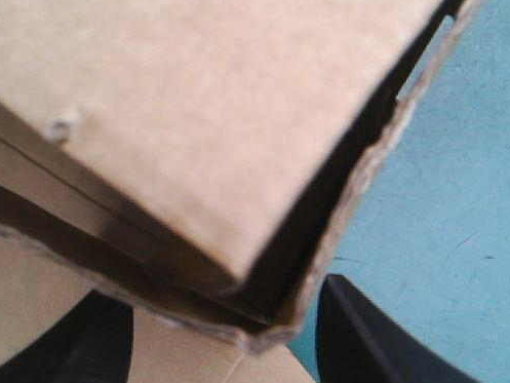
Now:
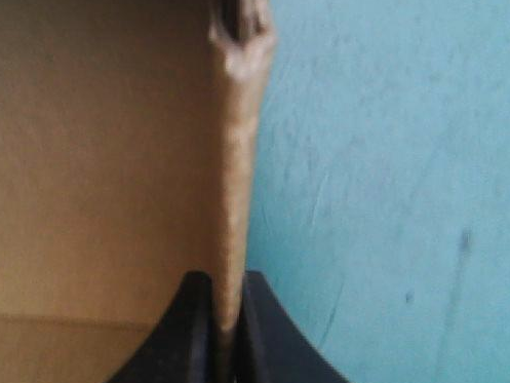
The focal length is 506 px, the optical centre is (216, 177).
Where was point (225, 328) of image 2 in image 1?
on the gripper
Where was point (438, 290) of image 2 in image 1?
out of view
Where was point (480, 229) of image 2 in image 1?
out of view
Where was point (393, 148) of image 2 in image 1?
out of view
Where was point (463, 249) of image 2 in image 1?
out of view
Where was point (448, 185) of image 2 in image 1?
out of view
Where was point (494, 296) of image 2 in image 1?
out of view
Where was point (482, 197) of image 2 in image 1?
out of view
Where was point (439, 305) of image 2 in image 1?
out of view
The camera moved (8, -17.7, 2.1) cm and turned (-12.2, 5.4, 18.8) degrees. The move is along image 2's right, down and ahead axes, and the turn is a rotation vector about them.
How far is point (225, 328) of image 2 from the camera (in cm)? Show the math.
In image 1: it moves with the camera, so can't triangulate
Depth ≈ 10.6 cm
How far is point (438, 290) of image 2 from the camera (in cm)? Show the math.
In image 1: out of view, so can't triangulate
Depth ≈ 23.2 cm
